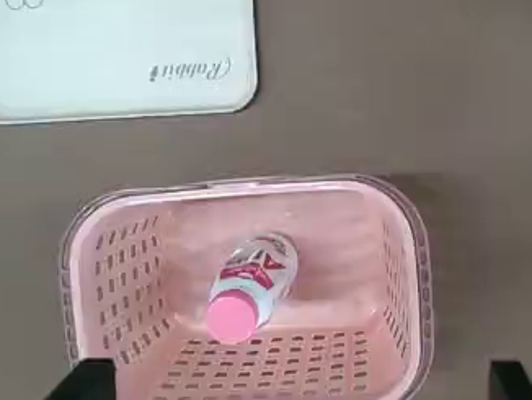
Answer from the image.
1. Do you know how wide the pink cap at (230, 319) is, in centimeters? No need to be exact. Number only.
4
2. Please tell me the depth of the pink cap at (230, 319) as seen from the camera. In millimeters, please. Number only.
474
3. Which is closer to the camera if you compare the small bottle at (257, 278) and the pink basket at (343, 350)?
small bottle
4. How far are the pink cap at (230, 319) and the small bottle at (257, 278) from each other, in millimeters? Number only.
49
